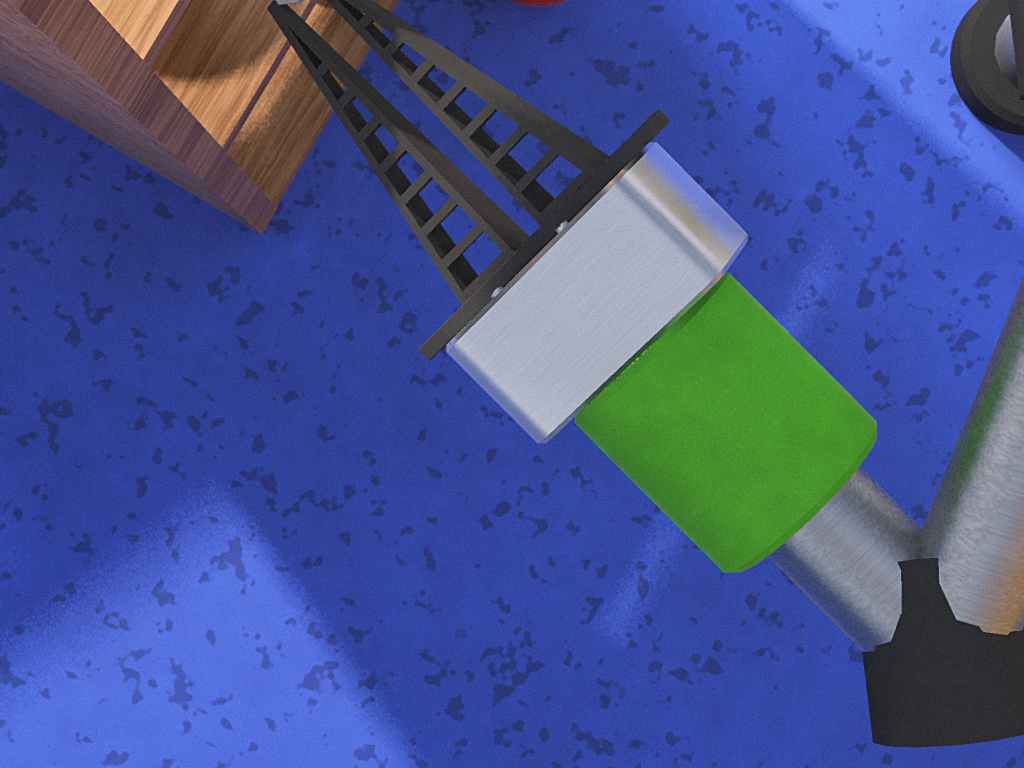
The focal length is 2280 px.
What's nearer the camera in this picture, point (63, 325) or point (972, 675)? point (972, 675)
How far does the camera sit from point (261, 10), in centimetres? Roughly is fine. 93 cm
Where along the depth axis is point (1000, 522), counting from the camera, in centimetres? Roughly is fine. 75 cm
What is the depth value of point (123, 153), in centimetres? Roughly is fine. 115 cm
What's the distance from my viewpoint to point (1015, 744), in centimetres? Roughly is fine. 114 cm
